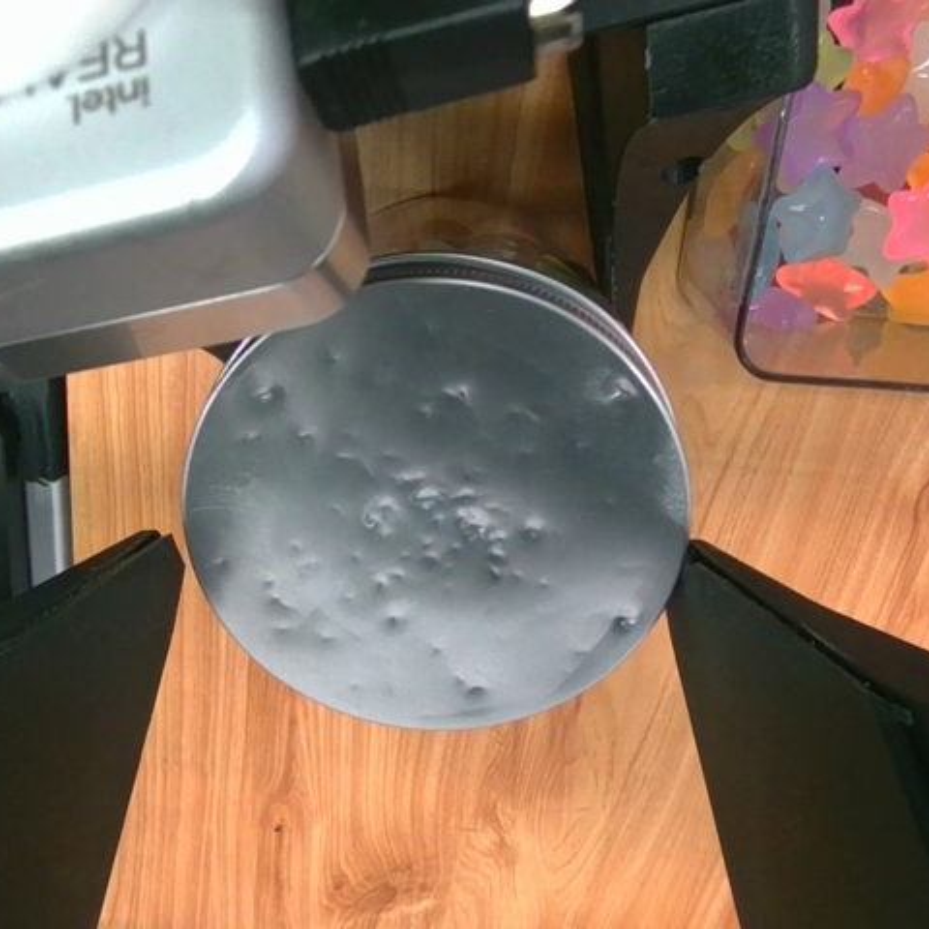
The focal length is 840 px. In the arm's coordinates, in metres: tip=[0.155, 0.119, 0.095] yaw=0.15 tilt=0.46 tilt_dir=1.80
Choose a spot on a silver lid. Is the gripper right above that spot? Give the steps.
Silver lid: at (438, 494)
Where the gripper would land: (415, 557)
Error right in the picture ≈ 0.004 m
Error up in the picture ≈ 0.017 m
Picture right, in the arm's axes = (cos(yaw), sin(yaw)) = (cos(0.15), sin(0.15)) = (0.989, 0.149)
Picture up, in the arm's axes = (-sin(yaw), cos(yaw)) = (-0.149, 0.989)
Move = error right × picture right + error up × picture up = 0.004 × (0.989, 0.149) + 0.017 × (-0.149, 0.989) = (0.001, 0.017) m
New position = tip + move = (0.155, 0.119) + (0.001, 0.017) = (0.156, 0.136) m
Distance to move = √(0.001² + 0.017²) = 0.017 m
Lined up (within 0.02 m)? 0.017 < 0.02, so yes
